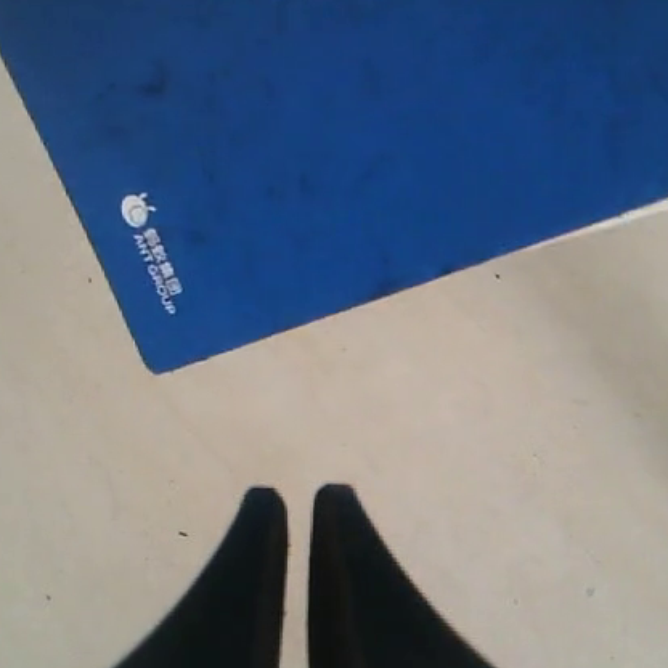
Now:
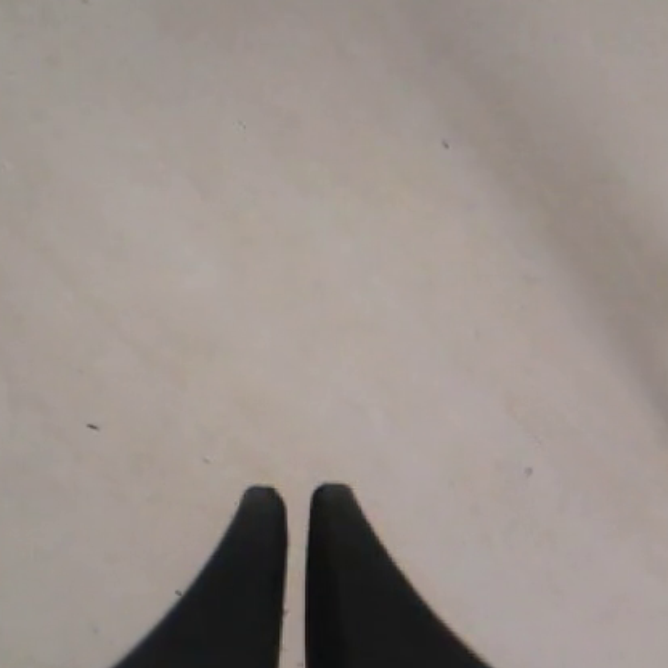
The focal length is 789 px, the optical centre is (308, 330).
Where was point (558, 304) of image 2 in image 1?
[613, 431]
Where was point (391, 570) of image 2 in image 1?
on the gripper
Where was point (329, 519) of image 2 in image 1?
on the gripper
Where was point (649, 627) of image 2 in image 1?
out of view
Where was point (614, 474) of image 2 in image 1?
out of view
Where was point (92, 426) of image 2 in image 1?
[183, 533]
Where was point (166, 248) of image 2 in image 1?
[253, 372]
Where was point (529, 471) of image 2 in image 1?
[589, 592]
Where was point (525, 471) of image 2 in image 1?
[586, 591]
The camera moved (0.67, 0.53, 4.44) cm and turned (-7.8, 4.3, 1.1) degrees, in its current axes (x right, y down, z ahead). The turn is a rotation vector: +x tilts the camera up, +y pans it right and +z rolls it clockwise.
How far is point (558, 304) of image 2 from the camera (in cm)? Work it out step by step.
Same point in image 1: (613, 431)
Lens distortion: small
Corrected for the turn = (613, 431) rotated by (7.8, -4.3, -1.1) degrees = (545, 317)
Parallax in x = 545 - 558 = -13 px
Pixels from centre = 545 - 308 = 237 px
Depth = (focal length * move right - pixels from centre * move ahead) / parallax = (789 * 0.67 - 237 * 4.44) / (-13) = (528.63 - 1052.28) / (-13) = -523.65 / (-13) = 40.3 cm
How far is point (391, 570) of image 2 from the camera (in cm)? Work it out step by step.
Same point in image 1: it moves with the camera, so can't triangulate
Estimated depth: about 9.0 cm
